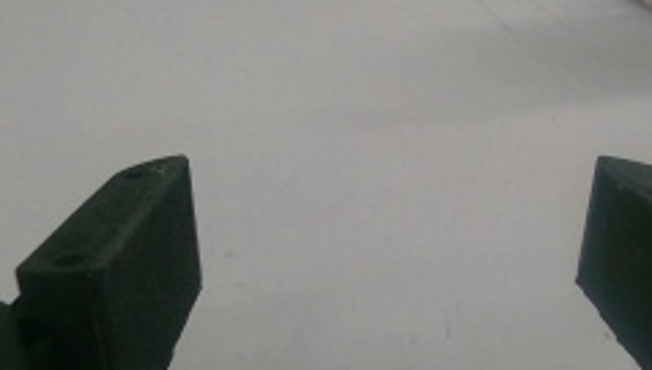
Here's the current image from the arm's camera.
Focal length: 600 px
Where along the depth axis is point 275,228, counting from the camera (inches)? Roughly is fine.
About 7in
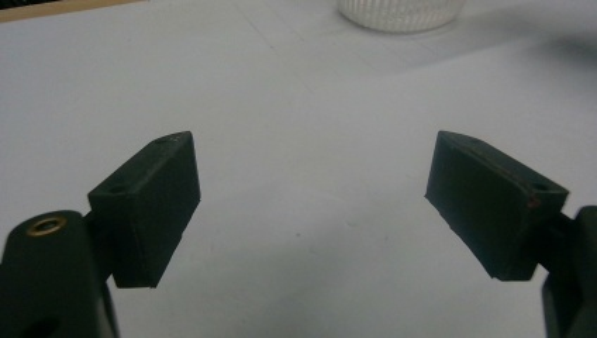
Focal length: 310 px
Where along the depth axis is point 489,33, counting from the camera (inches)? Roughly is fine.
About 11in
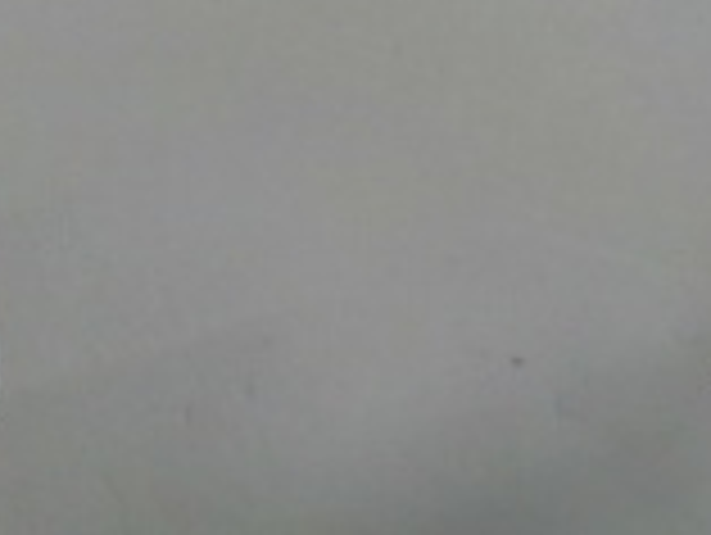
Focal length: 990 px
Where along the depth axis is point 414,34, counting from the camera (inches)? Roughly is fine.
About 8in
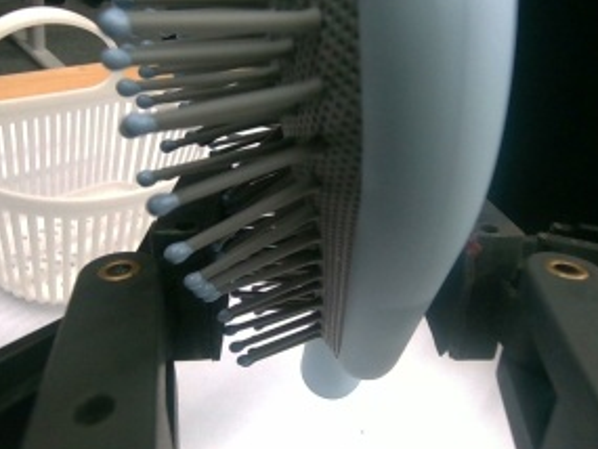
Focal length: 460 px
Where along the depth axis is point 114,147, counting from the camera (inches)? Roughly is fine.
About 13in
